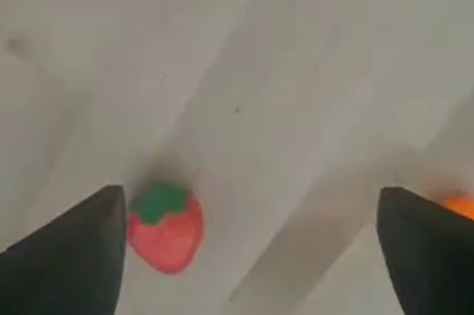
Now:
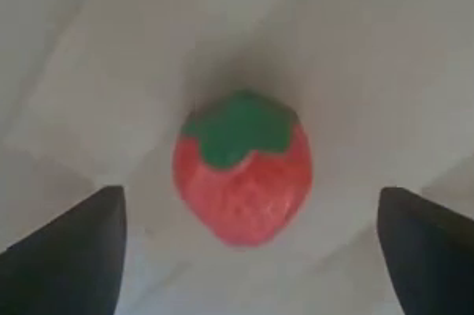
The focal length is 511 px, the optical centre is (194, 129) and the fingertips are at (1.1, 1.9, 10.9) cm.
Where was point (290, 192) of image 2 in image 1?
[192, 235]
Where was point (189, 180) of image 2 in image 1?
[134, 233]
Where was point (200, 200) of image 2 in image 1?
[140, 244]
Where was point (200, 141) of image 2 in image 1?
[138, 210]
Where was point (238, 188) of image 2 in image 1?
[161, 235]
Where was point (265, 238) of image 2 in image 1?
[181, 266]
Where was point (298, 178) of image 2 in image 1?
[196, 227]
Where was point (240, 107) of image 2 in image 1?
[158, 189]
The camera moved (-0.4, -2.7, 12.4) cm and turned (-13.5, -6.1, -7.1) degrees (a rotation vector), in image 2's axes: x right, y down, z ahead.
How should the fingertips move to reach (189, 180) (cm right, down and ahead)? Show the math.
In image 1: (134, 233)
Lens distortion: small
Without the rotation = (134, 233) rotated by (13.5, 6.1, 7.1) degrees = (185, 106)
Parallax in y = 106 − 180 = -74 px
Pixels from centre = 106 − 129 = -23 px
Depth = (focal length × move down − pixels from centre × move ahead) / parallax = (511 × (-2.7) − (-23) × 12.4) / (-74) = (-1379.7 − (-285.2)) / (-74) = -1094.5 / (-74) = 14.8 cm
Right of the camera = (x − centre x) × depth / focal length = (189 − 194) × 14.8 / 511 = -0.1 cm
Down from the camera = (y − centre y) × depth / focal length = (180 − 129) × 14.8 / 511 = 1.5 cm
Offset = (right, down, depth) − fingertips = (-0.1, 1.5, 14.8) − (1.1, 1.9, 10.9) = (-1.2, -0.4, 3.9) cm
Between the fingers? no
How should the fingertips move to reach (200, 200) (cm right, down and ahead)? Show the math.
In image 1: (140, 244)
Lens distortion: small
Without the rotation = (140, 244) rotated by (13.5, 6.1, 7.1) degrees = (189, 118)
Parallax in y = 118 − 200 = -82 px
Pixels from centre = 118 − 129 = -11 px
Depth = (focal length × move down − pixels from centre × move ahead) / parallax = (511 × (-2.7) − (-11) × 12.4) / (-82) = (-1379.7 − (-136.4)) / (-82) = -1243.3 / (-82) = 15.2 cm
Right of the camera = (x − centre x) × depth / focal length = (200 − 194) × 15.2 / 511 = 0.2 cm
Down from the camera = (y − centre y) × depth / focal length = (200 − 129) × 15.2 / 511 = 2.1 cm
Offset = (right, down, depth) − fingertips = (0.2, 2.1, 15.2) − (1.1, 1.9, 10.9) = (-0.9, 0.2, 4.3) cm
Between the fingers? no
